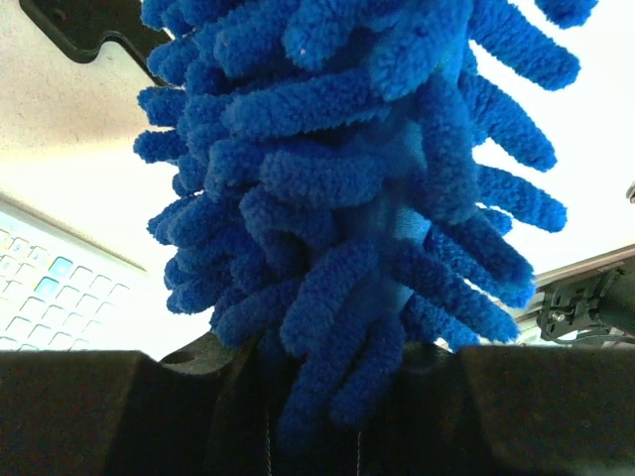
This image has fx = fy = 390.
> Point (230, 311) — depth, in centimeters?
about 8.6 cm
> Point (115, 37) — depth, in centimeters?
about 18.6 cm
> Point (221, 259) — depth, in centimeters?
about 9.0 cm
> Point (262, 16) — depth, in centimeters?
about 6.7 cm
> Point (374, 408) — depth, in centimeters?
about 7.0 cm
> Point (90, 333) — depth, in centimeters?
about 22.4 cm
